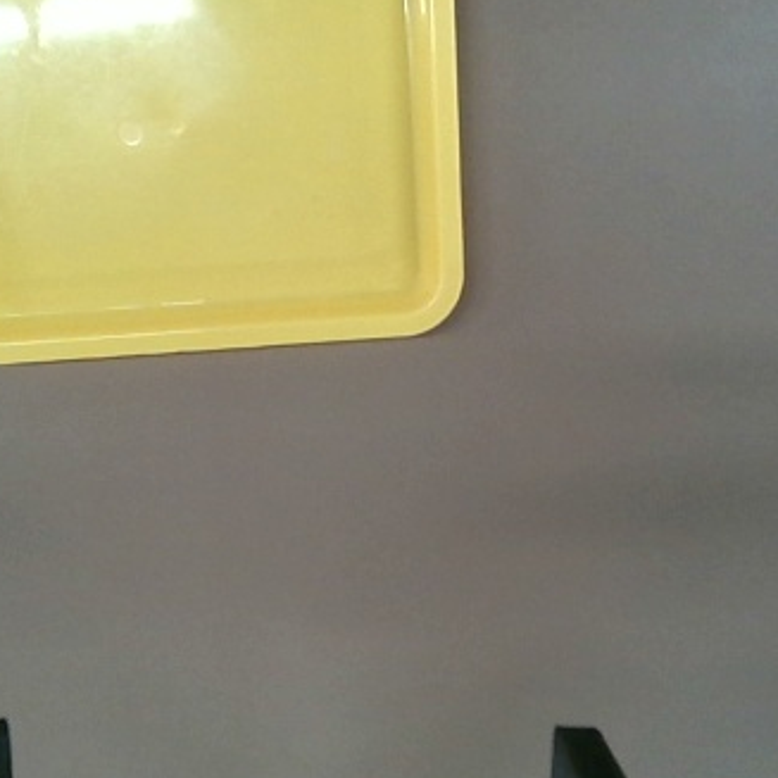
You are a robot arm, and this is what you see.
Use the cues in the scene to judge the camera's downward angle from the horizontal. approx. 76°
